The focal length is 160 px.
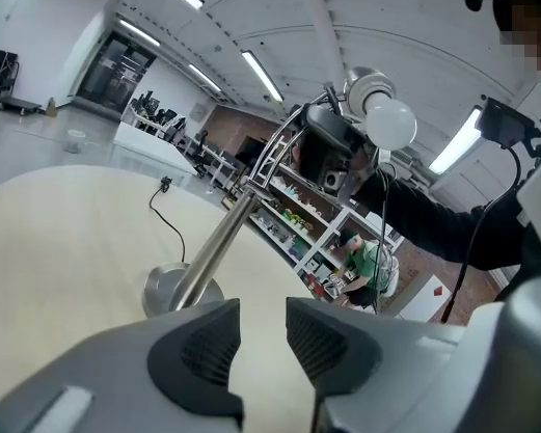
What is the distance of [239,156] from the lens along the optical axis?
415.4 centimetres

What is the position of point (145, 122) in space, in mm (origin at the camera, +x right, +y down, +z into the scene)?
(-2351, -1851, 2240)

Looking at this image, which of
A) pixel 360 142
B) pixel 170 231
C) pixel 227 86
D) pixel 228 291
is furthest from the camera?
pixel 227 86

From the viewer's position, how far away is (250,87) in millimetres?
3672

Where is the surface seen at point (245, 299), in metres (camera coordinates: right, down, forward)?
(-0.063, 0.213, 0.366)

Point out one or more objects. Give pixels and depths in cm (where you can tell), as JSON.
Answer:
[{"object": "white bulb", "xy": [390, 124]}, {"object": "stem", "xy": [211, 252], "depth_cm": 21.4}]

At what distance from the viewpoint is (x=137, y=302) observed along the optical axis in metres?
0.184

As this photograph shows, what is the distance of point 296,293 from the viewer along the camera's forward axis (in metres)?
0.549

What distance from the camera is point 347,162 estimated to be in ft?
0.761

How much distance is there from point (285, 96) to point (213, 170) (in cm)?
293.3

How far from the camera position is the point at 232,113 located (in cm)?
498.2

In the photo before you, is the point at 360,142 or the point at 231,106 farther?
the point at 231,106

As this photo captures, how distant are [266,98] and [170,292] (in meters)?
3.948

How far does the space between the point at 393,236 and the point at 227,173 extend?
4315 mm

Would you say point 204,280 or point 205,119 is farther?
point 205,119

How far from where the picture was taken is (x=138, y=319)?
0.538 feet

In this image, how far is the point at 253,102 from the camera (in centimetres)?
451.9

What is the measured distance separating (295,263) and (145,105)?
4.383 m
